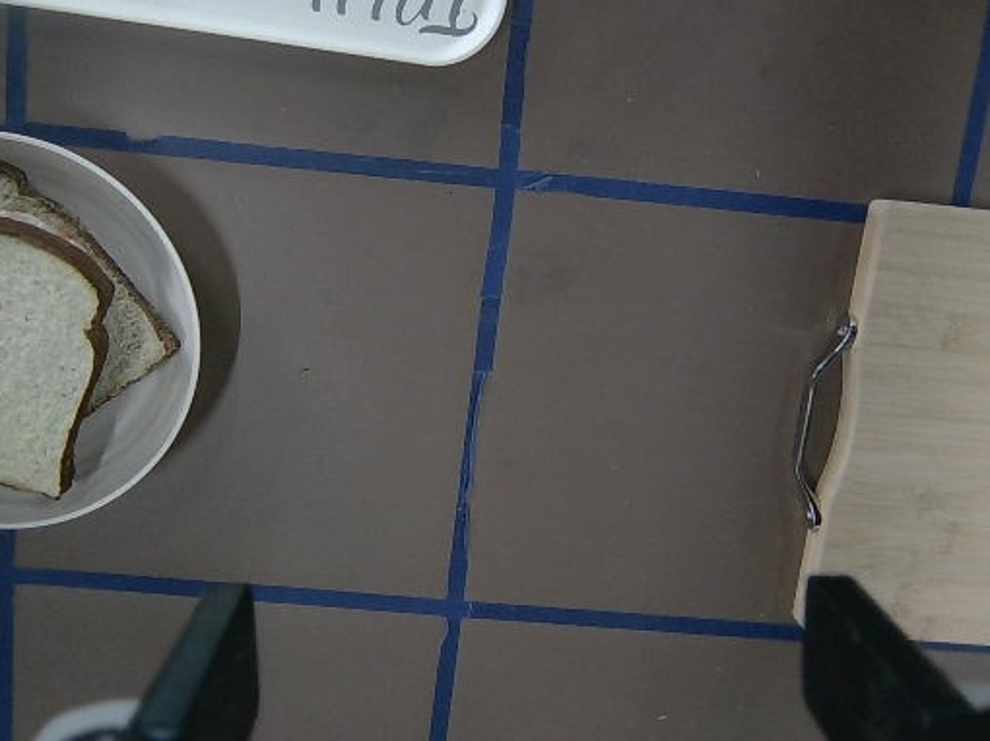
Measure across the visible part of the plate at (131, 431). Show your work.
Actual span ≈ 20.1 cm
Opposite edges: (15, 134), (15, 528)
Span in pixels = 528 - 134 = 394 px
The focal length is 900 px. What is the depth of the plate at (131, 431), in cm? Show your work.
Distance from the camera = focal length · actual span / span in pixels = 900 · 20.1 / 394 = 45.9 cm
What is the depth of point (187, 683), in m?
0.12
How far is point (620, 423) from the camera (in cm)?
48.6
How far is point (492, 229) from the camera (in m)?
0.47
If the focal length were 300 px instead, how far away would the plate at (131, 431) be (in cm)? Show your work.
Distance from the camera = focal length · actual span / span in pixels = 300 · 20.1 / 394 = 15.3 cm
